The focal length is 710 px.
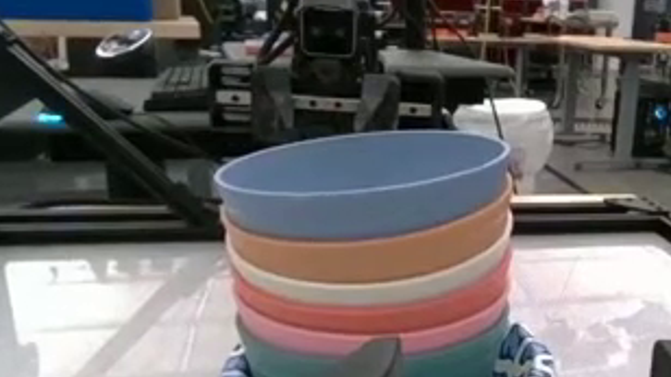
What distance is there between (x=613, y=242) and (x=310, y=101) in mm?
407

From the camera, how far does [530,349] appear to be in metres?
0.400

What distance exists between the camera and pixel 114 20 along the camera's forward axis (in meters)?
2.546

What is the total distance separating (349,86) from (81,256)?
0.346 meters

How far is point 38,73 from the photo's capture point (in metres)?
0.743

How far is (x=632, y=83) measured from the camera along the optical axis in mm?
4403

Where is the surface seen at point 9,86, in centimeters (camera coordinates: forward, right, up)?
(75.5, -31.1, 9.7)

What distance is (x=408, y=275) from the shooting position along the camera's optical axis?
0.327 meters

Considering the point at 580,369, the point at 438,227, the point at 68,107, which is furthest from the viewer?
the point at 68,107

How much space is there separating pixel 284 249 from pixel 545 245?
53.2cm

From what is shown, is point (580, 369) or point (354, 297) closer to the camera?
point (354, 297)

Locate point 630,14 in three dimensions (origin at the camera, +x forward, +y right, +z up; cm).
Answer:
(488.3, 213.3, 126.9)

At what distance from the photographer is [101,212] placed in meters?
0.836

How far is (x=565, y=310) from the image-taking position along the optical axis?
0.602m

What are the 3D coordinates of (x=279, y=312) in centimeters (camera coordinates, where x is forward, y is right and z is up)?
(34.0, -2.5, -6.0)

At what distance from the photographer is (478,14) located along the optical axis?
4.903 m

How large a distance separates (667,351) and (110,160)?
2.409ft

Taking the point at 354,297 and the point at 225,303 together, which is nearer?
the point at 354,297

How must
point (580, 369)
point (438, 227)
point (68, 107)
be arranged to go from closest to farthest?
point (438, 227) < point (580, 369) < point (68, 107)

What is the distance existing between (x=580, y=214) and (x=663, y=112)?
405.3 centimetres

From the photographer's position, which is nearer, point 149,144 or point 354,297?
point 354,297

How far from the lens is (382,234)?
318 mm

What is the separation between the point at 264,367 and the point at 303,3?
34.1 cm
